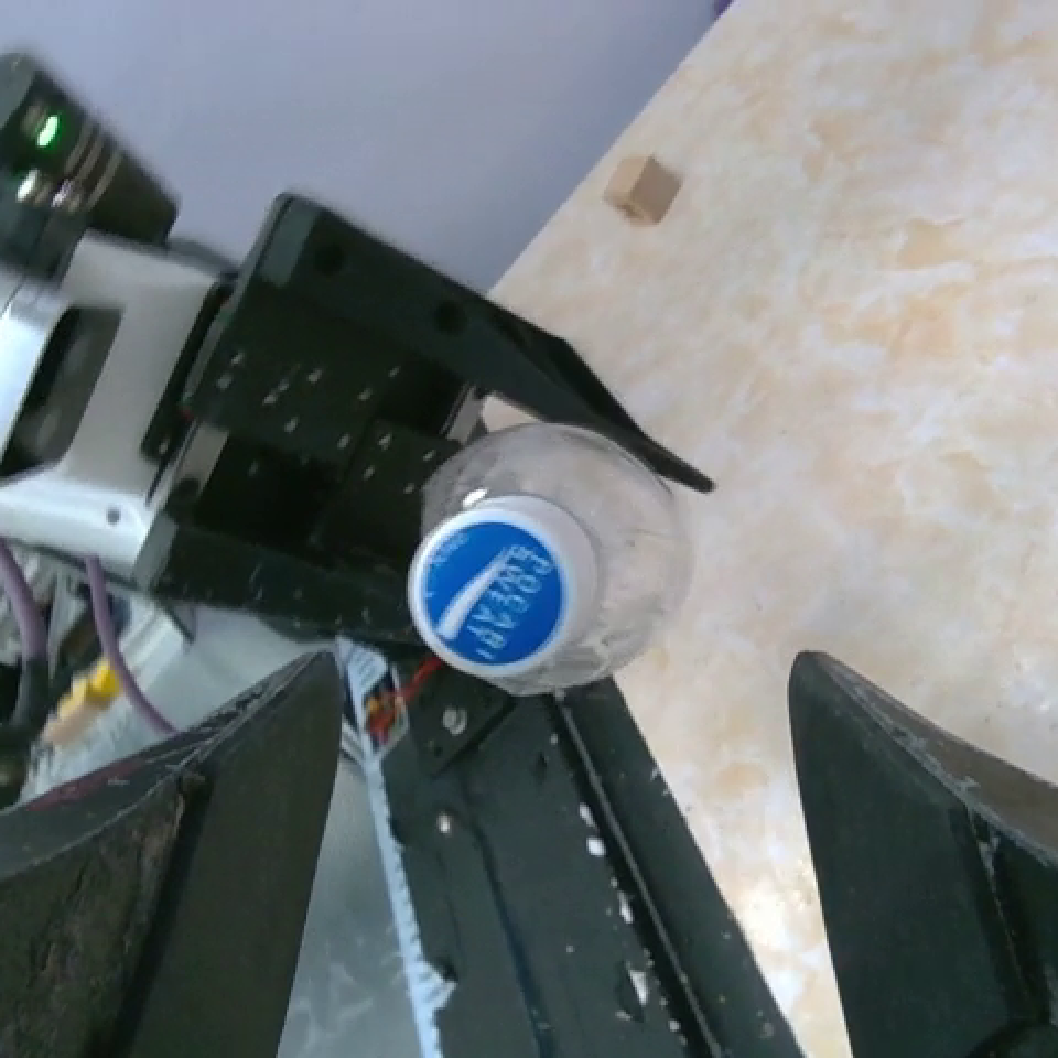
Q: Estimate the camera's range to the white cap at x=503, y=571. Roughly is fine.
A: 16 centimeters
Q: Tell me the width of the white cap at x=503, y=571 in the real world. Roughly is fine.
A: 3 centimeters
